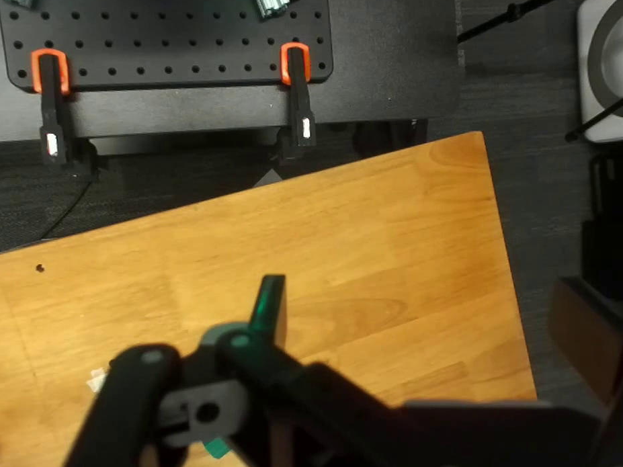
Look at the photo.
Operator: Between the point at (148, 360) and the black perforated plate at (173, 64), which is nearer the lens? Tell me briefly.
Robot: The point at (148, 360) sits closer.
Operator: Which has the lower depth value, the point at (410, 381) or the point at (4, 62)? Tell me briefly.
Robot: The point at (4, 62) is closer to the camera.
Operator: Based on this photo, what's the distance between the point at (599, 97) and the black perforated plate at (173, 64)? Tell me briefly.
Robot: I get 135.6cm.
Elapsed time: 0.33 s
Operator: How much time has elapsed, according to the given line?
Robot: The elapsed time is 0.33 s.
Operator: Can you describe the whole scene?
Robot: A light wooden tabletop fills much of the view, with dark, blurry gripper parts and a bit of green in front of it. Behind it is a dark table where a black board full of holes is held by two black and orange clamps. A dark floor shows to the right, with a pale object in the upper corner.
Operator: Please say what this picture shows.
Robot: It is a view from above of a wooden tabletop beside a dark table, with part of a blurry gripper in the foreground.
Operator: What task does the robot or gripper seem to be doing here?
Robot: The task isn't clear, but the gripper seems to be positioned over a wooden tabletop near a clamped board.
